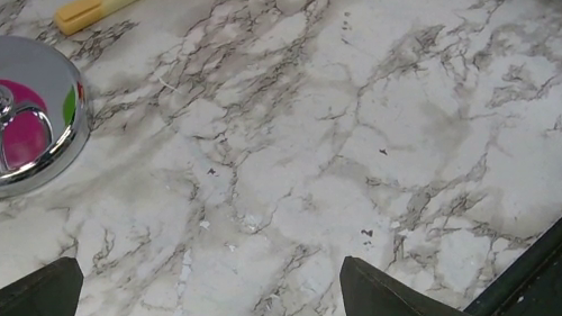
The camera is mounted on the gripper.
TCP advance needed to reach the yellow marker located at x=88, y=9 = 31.7cm
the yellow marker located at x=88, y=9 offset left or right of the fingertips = 12.3cm to the left
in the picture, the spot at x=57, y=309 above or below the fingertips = below
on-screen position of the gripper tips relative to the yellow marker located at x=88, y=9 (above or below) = below
